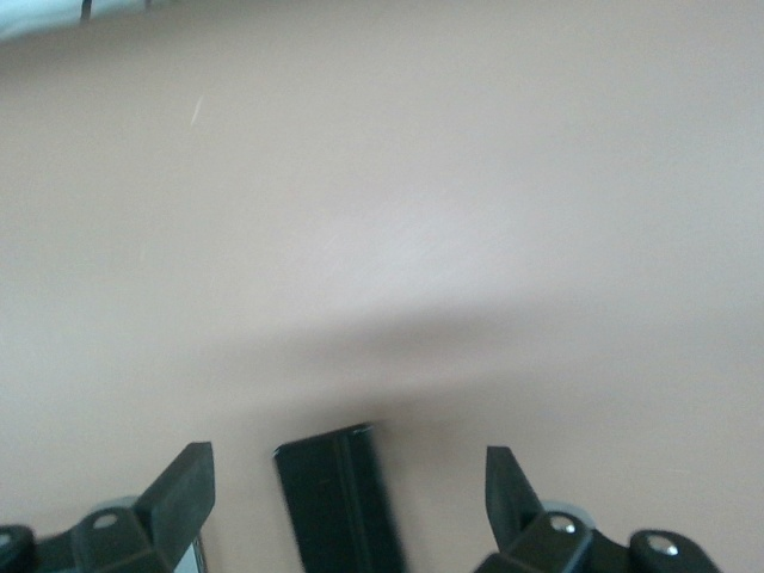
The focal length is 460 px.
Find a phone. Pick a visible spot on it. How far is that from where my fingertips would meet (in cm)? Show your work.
Where the fingertips would meet: at (354, 456), depth ≈ 16.4 cm
Phone: at (339, 507), depth ≈ 32.1 cm
Forward = object depth − fingertip depth = 32.1 − 16.4 = 15.7 cm
Right of the fingertips ≈ -2.1 cm
Down from the fingertips ≈ 9.3 cm
Straight-line distance = √(forward² + right² + down²) = √(15.7² + (-2.1)² + 9.3²) = 18.4 cm
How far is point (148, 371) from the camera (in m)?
0.337
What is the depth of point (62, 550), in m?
0.102
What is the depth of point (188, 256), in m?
0.337
